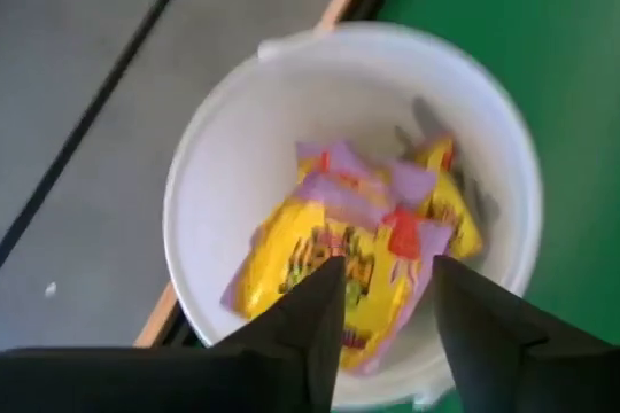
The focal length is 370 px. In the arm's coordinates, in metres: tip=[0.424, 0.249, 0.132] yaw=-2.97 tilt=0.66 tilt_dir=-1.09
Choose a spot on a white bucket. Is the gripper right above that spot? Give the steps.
White bucket: pixel (219, 161)
Going straight down, the gripper lands at: (410, 285)
Offset right in the picture ≈ -0.079 m
Offset up in the picture ≈ 0.054 m
Picture right, in the arm's axes = (cos(yaw), sin(yaw)) = (cos(-2.97), sin(-2.97)) = (-0.985, -0.171)
Picture up, in the arm's axes = (-sin(yaw), cos(yaw)) = (0.171, -0.985)
Move = offset right * picture right + offset up * picture up = -0.079 * (-0.985, -0.171) + 0.054 * (0.171, -0.985) = (0.087, -0.040) m
Target = tip + move = (0.424, 0.249) + (0.087, -0.040) = (0.511, 0.209) m
Distance to move = sqrt(0.087^2 + (-0.040)^2) = 0.096 m
Lined up (within 0.02 m)? 0.096 >= 0.02, so no
